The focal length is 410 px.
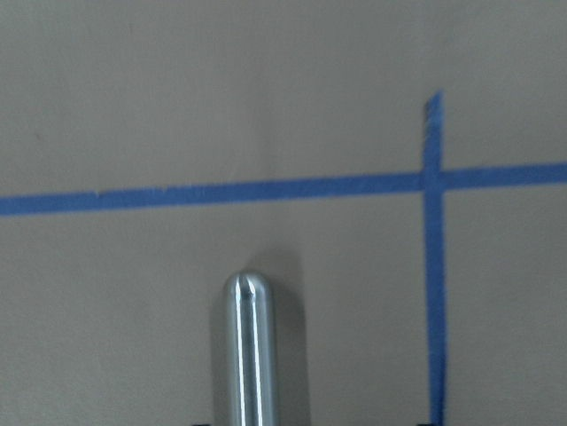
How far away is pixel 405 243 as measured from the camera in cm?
22.3

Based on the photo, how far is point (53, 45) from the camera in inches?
9.19

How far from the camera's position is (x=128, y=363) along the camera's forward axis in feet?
0.736

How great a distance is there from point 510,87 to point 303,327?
17.1 centimetres

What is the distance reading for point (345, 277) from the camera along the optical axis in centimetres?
22.5

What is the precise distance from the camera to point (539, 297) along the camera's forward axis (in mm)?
217

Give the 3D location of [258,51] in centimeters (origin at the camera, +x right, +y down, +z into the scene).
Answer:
(-1.4, -9.1, 22.9)

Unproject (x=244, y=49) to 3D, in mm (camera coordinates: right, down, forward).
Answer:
(-22, -93, 230)

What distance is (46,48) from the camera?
0.766 ft

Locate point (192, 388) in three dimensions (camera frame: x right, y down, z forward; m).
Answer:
(-0.049, 0.093, 0.223)

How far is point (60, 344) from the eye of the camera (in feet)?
0.741

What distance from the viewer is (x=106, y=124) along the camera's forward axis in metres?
0.231

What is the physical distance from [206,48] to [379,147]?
0.364ft

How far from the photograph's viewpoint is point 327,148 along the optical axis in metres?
0.227

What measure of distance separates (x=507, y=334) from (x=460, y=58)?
150 mm

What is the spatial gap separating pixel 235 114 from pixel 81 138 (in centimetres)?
8.8

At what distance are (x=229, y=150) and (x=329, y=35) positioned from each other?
84mm

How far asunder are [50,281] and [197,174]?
0.100 meters
